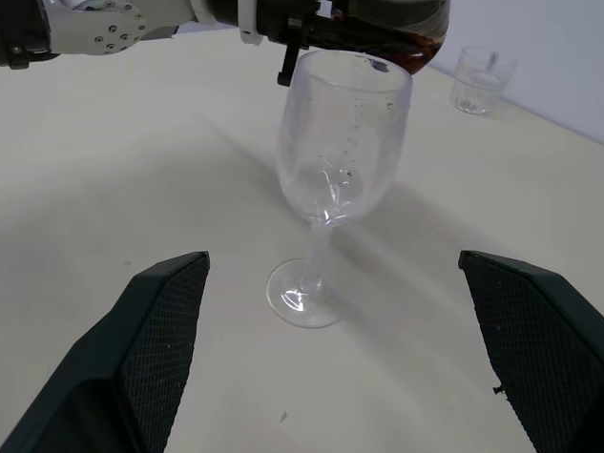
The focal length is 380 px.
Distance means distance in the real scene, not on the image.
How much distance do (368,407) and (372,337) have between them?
2.01 inches

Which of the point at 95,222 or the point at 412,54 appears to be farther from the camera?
the point at 95,222

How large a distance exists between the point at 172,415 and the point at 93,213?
0.978 ft

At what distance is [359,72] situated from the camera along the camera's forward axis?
0.19 meters

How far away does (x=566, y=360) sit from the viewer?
0.214ft

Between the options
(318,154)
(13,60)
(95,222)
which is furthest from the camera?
(95,222)

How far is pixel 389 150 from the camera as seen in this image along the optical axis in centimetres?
19.1

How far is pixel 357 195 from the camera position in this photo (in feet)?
0.65

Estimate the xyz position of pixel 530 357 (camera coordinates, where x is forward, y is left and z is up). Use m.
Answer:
(0.074, -0.045, -0.026)

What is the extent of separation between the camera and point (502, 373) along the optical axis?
84 millimetres

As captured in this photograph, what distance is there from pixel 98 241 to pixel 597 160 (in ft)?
2.03

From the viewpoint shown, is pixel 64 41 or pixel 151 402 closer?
pixel 151 402

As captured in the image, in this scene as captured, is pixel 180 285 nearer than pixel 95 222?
Yes

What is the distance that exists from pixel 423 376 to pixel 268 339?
0.11m

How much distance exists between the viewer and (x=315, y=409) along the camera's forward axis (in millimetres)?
226

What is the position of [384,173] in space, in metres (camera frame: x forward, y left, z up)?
(0.198, -0.043, 0.028)

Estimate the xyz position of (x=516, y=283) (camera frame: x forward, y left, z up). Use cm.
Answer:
(7.9, -4.5, -1.2)

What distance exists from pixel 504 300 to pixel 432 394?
0.618 feet

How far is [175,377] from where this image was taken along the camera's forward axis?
77 mm

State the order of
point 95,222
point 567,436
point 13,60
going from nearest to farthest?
point 567,436
point 13,60
point 95,222

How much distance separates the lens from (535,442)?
73 millimetres

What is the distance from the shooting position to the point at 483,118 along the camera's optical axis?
571mm

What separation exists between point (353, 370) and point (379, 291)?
0.07m
